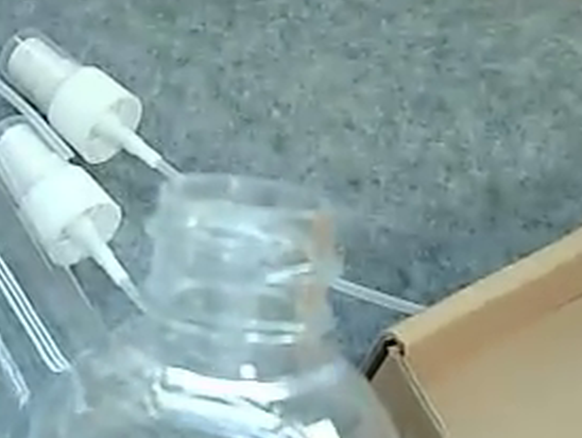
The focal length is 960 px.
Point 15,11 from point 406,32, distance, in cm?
about 12.5 cm
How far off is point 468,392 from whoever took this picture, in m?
about 0.258 m
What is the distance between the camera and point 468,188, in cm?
about 29.3 cm
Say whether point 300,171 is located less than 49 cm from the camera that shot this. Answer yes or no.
yes
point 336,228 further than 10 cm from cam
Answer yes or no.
yes
